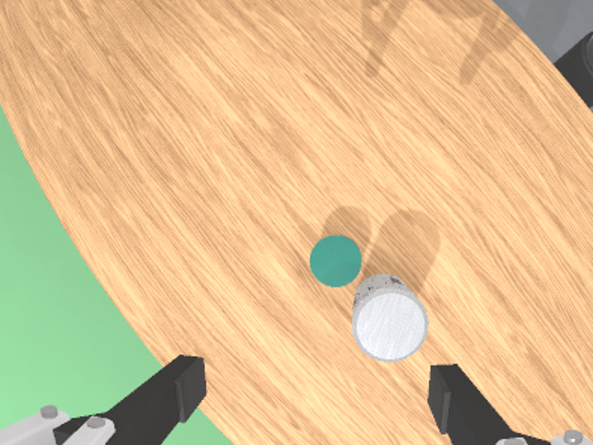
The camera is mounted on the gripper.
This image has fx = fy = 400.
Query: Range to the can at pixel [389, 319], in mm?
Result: approximately 325mm
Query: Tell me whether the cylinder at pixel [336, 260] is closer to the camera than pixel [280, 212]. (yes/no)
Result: yes
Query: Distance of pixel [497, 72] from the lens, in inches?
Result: approximately 16.9in
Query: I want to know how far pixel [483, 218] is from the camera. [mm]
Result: approximately 429mm
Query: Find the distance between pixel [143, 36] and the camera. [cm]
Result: approximately 50.1cm
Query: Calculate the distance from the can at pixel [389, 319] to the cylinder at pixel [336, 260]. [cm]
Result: approximately 9.5cm
